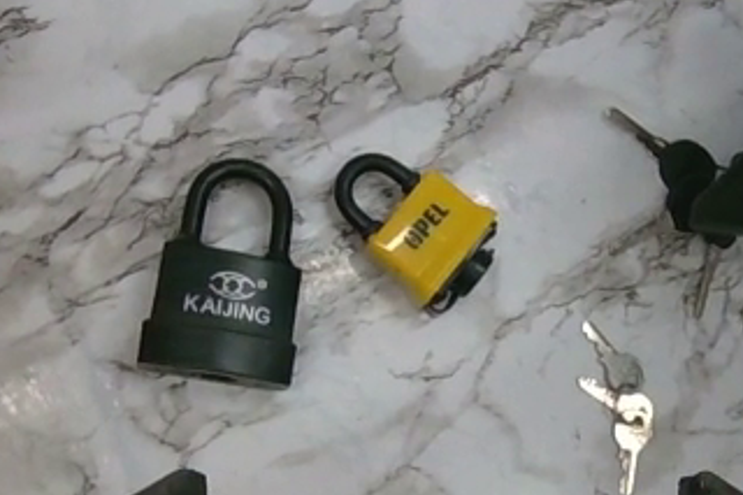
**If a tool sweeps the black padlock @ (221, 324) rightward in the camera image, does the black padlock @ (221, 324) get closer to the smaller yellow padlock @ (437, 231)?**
yes

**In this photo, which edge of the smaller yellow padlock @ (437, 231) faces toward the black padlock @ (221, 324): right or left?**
left

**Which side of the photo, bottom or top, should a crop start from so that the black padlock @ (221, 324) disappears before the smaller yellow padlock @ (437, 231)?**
bottom

